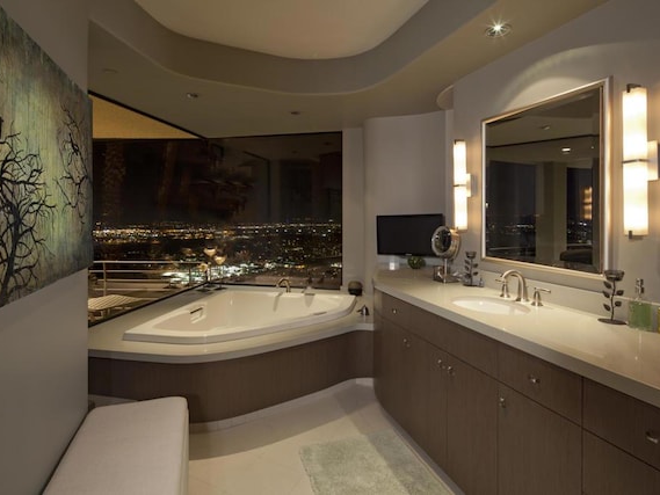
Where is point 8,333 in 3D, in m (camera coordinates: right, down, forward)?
(-0.95, 0.25, 1.13)

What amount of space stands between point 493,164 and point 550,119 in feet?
1.56

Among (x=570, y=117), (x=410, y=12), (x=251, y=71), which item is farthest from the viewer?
(x=251, y=71)

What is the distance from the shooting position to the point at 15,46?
3.53 feet

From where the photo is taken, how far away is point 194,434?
257cm

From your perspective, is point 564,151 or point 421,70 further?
point 421,70

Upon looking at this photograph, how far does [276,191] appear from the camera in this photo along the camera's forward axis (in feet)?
14.7

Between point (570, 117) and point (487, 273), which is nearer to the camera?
point (570, 117)

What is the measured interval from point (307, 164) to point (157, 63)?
214 cm

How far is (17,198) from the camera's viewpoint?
109 cm

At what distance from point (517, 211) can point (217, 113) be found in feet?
8.94

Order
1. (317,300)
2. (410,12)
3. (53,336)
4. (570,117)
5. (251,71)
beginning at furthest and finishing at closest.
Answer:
1. (317,300)
2. (251,71)
3. (410,12)
4. (570,117)
5. (53,336)

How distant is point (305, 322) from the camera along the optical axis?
3119 mm

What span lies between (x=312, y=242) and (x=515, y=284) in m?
2.46

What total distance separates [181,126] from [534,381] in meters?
3.95

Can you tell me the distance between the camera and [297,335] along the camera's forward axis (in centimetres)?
294

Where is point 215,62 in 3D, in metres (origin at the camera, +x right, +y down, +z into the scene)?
(-0.85, -1.36, 2.85)

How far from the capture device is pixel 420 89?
3.06 meters

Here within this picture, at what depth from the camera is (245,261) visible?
4594 mm

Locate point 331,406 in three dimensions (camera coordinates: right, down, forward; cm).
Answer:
(1, 121, 297)

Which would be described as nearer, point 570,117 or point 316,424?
point 570,117

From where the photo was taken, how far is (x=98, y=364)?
254 centimetres

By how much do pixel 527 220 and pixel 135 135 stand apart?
137 inches
